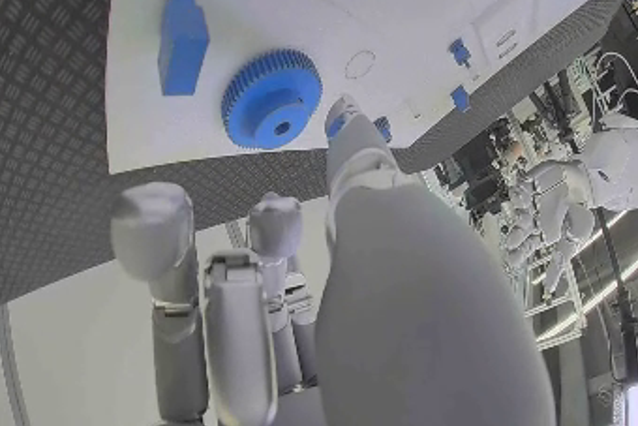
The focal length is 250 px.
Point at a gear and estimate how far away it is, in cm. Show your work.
Location: (273, 100)
Edge pixels: (240, 147), (299, 53)
Size in pixels = sqrt((299 - 240)^2 + (147 - 53)^2) = 111 px
Actual size: about 5.3 cm
Distance from the camera = focal length * actual size / size in pixels = 250 * 5.3 / 111 = 11.9 cm
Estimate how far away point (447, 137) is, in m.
0.489
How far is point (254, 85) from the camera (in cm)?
10.8
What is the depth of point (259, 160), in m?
0.206
